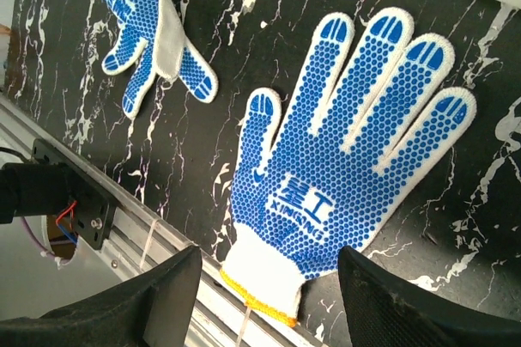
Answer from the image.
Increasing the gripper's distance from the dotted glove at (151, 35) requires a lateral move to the right.
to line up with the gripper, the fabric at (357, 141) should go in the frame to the left.
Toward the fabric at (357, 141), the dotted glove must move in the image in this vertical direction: down.
